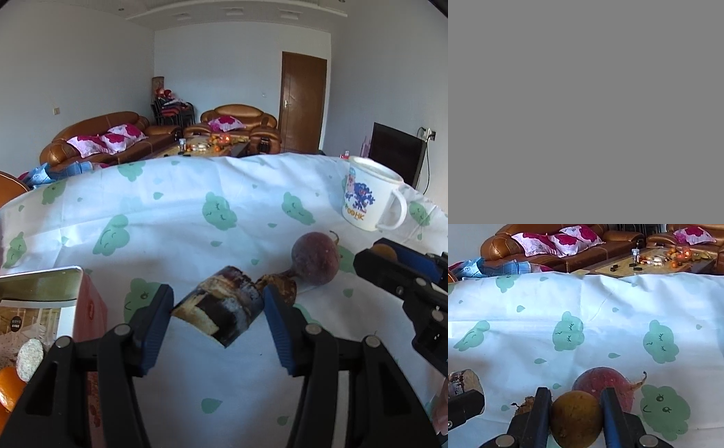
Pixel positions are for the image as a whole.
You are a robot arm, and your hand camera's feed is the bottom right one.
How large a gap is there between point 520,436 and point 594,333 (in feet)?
0.802

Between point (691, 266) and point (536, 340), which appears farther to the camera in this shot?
point (691, 266)

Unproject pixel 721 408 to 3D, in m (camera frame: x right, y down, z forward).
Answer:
(0.127, 0.067, 0.193)

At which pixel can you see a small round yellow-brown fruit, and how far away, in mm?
(577, 426), 103 mm

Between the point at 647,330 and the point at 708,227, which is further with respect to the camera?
the point at 708,227

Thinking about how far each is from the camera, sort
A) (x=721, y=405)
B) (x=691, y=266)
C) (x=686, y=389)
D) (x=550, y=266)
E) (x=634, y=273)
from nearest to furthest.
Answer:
1. (x=721, y=405)
2. (x=686, y=389)
3. (x=634, y=273)
4. (x=691, y=266)
5. (x=550, y=266)

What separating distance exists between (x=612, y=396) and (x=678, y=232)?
351.2 centimetres

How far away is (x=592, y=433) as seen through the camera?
0.105 metres

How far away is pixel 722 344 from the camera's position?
0.907 feet

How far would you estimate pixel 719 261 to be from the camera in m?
2.561

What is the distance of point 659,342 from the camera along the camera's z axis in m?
0.298

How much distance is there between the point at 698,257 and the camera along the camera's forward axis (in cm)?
192.2

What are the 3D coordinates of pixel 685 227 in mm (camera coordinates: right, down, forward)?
(1531, -1647, 3198)

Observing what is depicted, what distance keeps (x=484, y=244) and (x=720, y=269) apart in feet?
9.279

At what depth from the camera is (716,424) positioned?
7.02 inches

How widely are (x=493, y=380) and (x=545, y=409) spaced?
176mm

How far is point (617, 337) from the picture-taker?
31.1cm

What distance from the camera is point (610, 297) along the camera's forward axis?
1.088 ft
